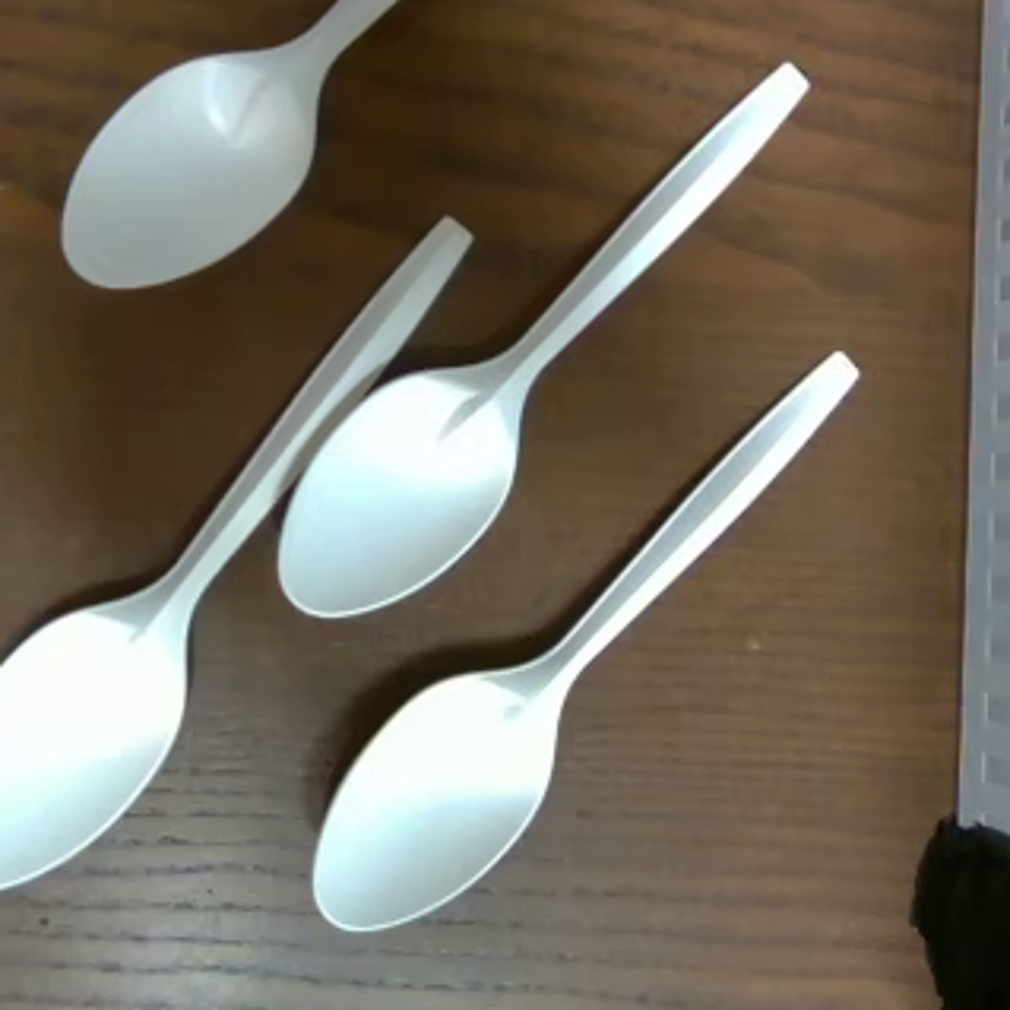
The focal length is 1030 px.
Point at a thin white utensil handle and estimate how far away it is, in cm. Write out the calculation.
Location: (780, 435)
Edge pixels: (550, 666), (852, 364)
Apparent size = sqrt((852 - 550)**2 + (666 - 364)**2) = 427 px
Actual size ~ 10.0 cm
Distance from the camera = focal length * actual size / apparent size = 1030 * 10.0 / 427 = 24.1 cm
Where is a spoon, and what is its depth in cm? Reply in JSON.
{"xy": [400, 498], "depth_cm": 21.2}
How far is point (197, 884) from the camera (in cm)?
21.5
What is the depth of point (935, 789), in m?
0.239
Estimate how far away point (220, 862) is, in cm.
21.6
